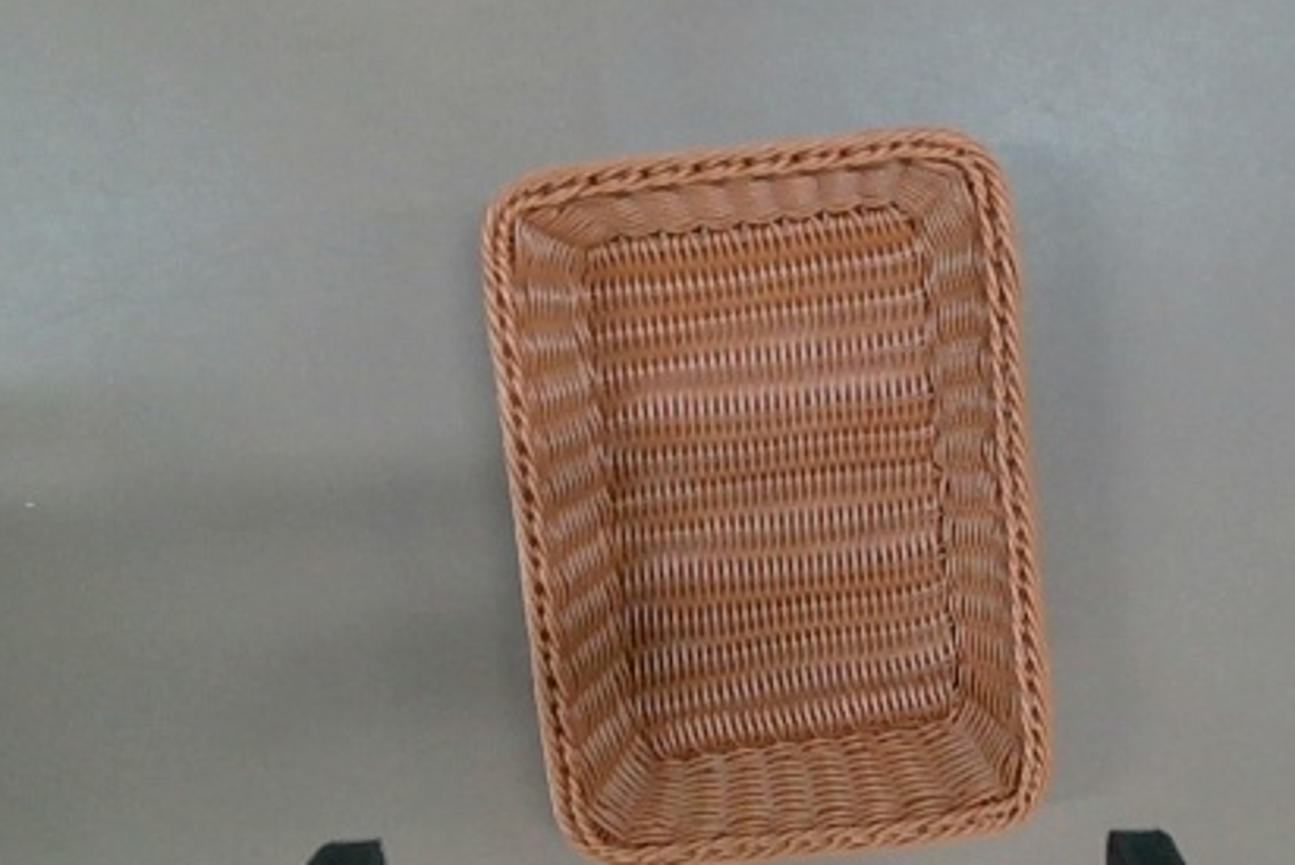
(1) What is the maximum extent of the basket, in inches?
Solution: 13.3
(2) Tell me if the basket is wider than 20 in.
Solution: No
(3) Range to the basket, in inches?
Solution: 24.4
